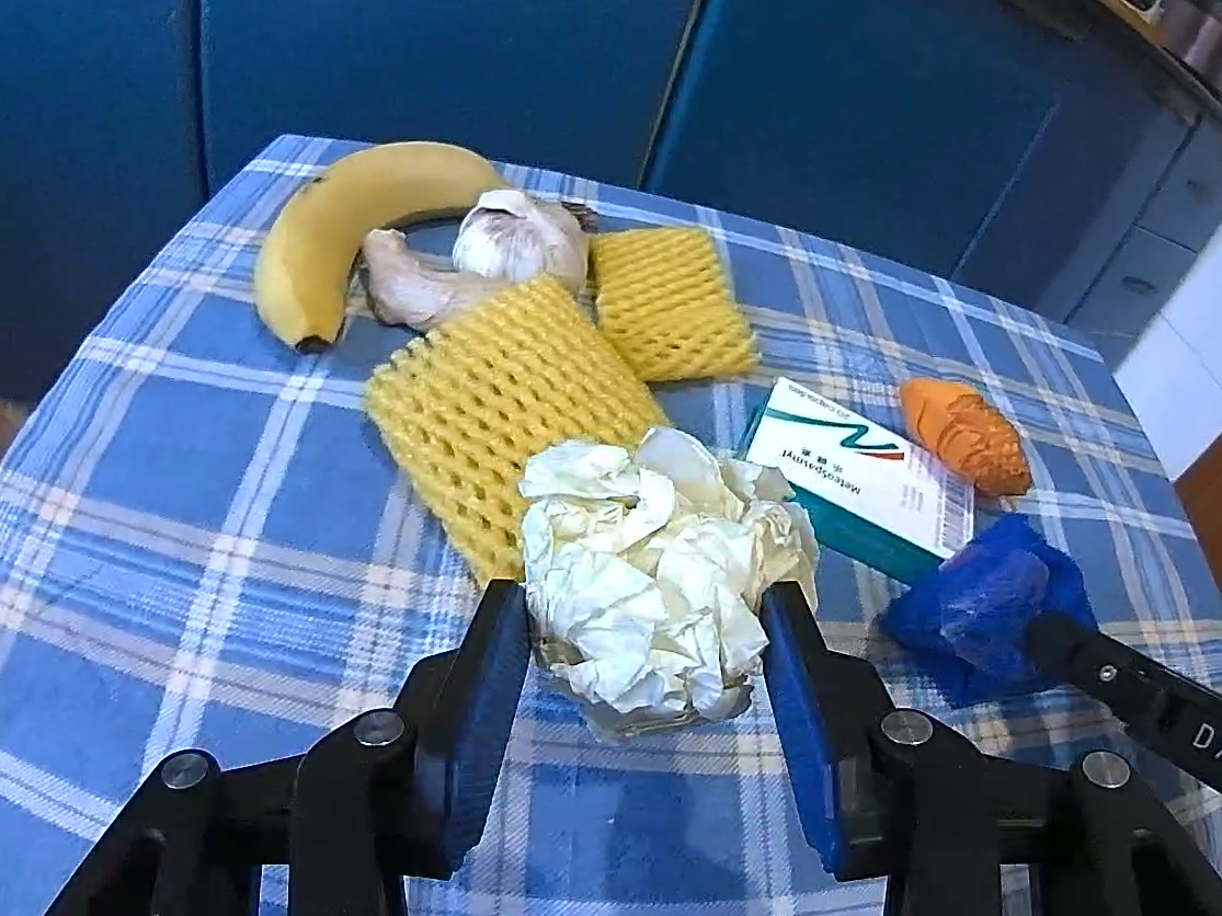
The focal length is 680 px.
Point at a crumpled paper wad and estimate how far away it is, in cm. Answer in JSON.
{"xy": [653, 563], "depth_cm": 11.1}
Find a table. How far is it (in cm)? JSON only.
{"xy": [151, 506], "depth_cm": 16.3}
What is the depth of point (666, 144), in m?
0.56
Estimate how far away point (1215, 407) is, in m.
1.05
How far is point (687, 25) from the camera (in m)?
0.47
